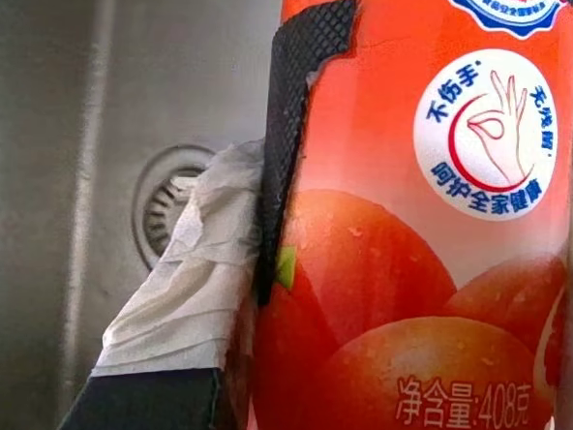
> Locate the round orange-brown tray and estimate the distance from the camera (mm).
Not in view.
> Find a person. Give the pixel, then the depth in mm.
Not in view.
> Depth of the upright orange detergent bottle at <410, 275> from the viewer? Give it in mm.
96
